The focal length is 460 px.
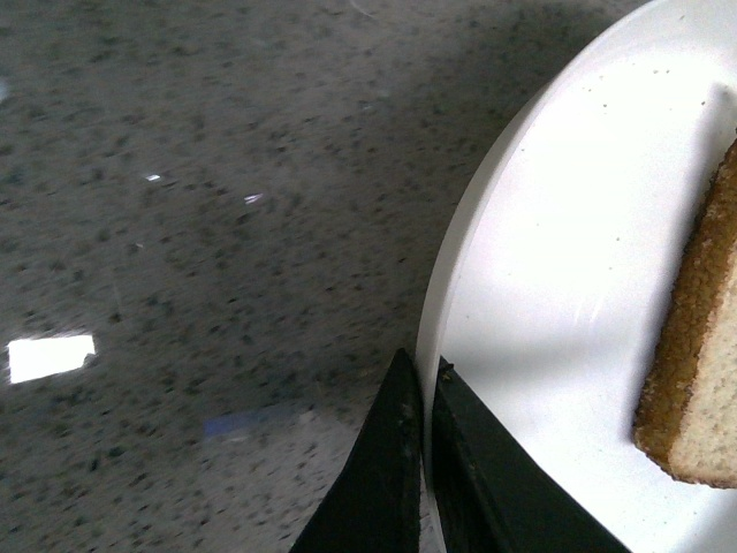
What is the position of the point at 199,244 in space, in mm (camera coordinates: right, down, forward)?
(-40, -9, 110)

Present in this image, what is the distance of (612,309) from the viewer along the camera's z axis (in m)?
0.132

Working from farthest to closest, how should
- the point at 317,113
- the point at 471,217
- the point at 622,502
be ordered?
the point at 622,502, the point at 317,113, the point at 471,217

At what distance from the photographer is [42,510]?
0.101m

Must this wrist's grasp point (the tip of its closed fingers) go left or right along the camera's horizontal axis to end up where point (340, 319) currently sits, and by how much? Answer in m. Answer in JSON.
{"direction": "left", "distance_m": 0.018}

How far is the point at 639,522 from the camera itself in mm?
147

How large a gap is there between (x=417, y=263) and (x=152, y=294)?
0.072 metres

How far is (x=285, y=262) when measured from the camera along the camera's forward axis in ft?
0.392

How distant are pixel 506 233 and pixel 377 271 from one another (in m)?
0.038

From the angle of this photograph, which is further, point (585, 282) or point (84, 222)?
point (585, 282)

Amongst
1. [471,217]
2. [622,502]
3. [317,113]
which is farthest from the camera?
[622,502]

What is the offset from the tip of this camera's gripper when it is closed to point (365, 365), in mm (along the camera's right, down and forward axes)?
(-11, 5, 30)

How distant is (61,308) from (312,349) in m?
0.059

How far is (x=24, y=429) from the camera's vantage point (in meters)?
0.098

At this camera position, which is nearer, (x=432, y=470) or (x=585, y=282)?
(x=432, y=470)

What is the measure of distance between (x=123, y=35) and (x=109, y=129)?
2.1cm

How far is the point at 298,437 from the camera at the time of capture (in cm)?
12.5

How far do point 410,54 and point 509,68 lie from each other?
3.7 cm

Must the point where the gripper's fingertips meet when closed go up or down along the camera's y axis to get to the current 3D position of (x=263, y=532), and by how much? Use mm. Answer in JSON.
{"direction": "down", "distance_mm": 49}

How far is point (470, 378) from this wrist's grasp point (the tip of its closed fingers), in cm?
1.9

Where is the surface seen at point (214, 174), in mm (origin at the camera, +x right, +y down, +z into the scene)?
(-37, -26, 110)

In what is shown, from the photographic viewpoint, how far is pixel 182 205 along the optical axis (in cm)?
10.8

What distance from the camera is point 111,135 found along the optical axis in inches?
3.96

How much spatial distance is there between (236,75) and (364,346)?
0.255 feet

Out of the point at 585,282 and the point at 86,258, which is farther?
the point at 585,282

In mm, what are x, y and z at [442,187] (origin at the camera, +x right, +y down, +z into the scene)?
(22, -29, 138)

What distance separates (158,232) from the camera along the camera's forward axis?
0.348ft
